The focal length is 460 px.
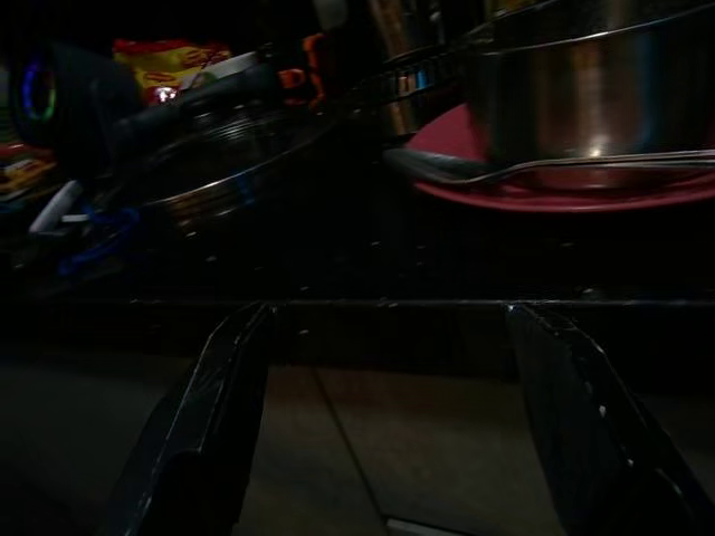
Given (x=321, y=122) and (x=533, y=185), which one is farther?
(x=321, y=122)

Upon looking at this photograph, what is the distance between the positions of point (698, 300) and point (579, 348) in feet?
0.309

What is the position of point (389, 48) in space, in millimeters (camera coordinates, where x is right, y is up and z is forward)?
(27, 211, 446)

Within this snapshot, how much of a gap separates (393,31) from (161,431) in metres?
0.450

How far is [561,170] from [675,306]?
78 mm

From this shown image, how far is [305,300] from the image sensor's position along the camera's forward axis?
21.6cm

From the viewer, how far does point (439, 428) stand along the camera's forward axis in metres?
0.269

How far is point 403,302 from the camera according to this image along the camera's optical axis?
192 mm

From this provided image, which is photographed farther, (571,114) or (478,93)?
(478,93)

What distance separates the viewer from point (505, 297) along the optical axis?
174 mm

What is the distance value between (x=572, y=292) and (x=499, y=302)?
0.085 ft

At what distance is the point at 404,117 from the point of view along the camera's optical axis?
0.380m

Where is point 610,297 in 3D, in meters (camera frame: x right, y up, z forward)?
(0.087, -0.012, 0.158)

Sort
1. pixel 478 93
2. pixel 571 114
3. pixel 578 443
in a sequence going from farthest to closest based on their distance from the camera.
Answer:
pixel 478 93 > pixel 571 114 > pixel 578 443

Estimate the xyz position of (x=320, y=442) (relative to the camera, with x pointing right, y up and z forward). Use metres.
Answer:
(-0.030, -0.131, 0.331)

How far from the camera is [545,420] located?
0.289 ft

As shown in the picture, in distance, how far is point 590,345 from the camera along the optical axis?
8.3 cm

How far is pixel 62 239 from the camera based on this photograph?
409 mm

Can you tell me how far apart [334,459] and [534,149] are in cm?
25.7

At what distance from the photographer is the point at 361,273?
220 millimetres

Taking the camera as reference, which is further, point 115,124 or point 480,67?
point 115,124

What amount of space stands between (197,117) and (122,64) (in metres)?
0.242

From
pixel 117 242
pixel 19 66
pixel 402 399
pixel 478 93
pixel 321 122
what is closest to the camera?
pixel 478 93
